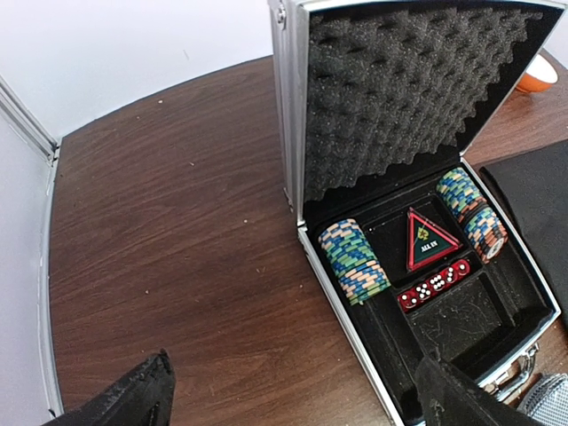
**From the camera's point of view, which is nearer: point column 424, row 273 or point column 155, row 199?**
point column 424, row 273

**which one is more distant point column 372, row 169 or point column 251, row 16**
point column 251, row 16

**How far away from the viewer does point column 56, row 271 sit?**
approximately 29.8 cm

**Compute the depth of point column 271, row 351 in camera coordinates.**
approximately 25.1 cm

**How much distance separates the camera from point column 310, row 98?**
approximately 14.6 cm

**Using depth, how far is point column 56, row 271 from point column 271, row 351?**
approximately 29.3 cm

